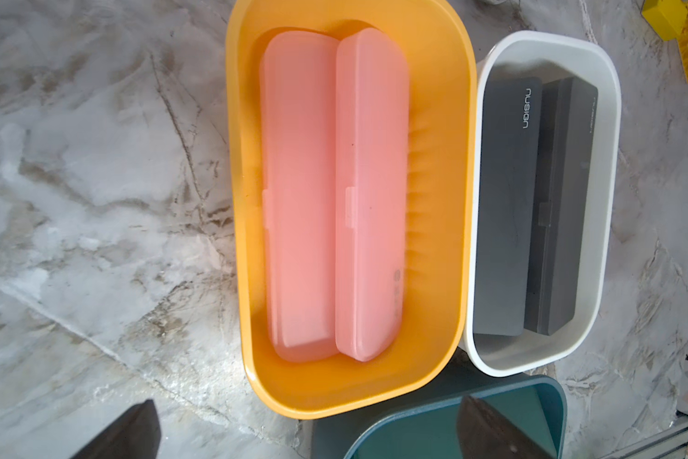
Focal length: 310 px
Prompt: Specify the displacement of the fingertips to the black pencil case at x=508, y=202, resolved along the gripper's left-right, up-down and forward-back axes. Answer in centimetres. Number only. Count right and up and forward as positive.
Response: [16.3, 0.0, 17.7]

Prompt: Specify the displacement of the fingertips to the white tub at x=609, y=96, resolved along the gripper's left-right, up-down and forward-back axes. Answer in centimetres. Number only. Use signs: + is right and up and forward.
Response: [25.7, 7.2, 22.6]

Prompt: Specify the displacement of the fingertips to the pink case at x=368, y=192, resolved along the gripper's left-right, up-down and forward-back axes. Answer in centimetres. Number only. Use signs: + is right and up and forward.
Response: [4.3, 1.7, 14.8]

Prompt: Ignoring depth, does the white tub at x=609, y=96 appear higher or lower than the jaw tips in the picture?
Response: higher

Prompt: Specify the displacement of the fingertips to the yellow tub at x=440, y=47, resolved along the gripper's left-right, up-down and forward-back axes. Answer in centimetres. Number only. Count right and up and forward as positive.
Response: [9.1, 10.3, 18.3]

